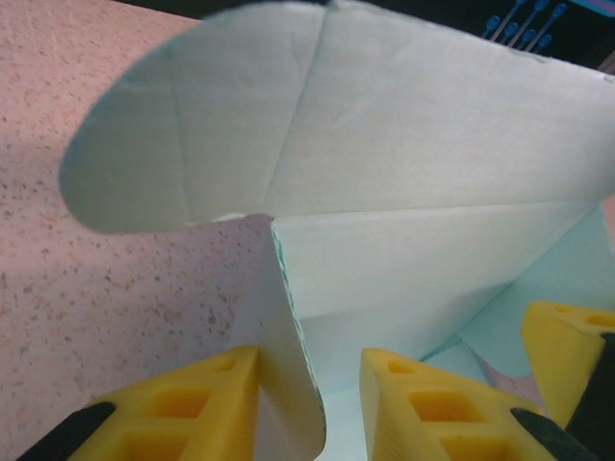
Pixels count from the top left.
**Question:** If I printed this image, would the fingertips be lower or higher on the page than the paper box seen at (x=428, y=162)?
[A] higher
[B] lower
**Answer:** [B]

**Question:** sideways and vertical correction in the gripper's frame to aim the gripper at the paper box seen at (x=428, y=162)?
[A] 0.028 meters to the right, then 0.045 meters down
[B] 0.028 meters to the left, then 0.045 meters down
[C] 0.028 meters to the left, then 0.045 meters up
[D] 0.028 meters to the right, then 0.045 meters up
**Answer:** [D]

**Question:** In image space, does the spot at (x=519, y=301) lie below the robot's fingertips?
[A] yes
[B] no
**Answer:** [B]

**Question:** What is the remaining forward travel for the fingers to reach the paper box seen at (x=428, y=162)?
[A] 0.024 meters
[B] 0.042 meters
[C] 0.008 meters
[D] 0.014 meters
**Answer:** [A]

